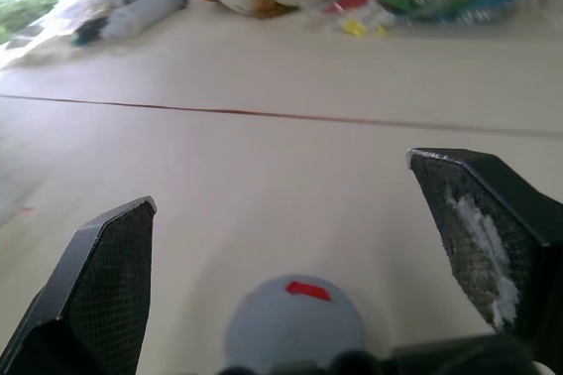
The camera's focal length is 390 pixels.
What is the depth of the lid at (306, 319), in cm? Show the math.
True size ≈ 4.0 cm
Edges: (226, 330), (359, 313)
Size in pixels = √((359 - 226)² + (330 - 313)²) = 134 px
Distance from the camera = focal length × true size / size in pixels = 390 × 4.0 / 134 = 11.6 cm
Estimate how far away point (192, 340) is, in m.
0.12
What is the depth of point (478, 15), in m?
0.28
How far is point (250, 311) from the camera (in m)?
0.12
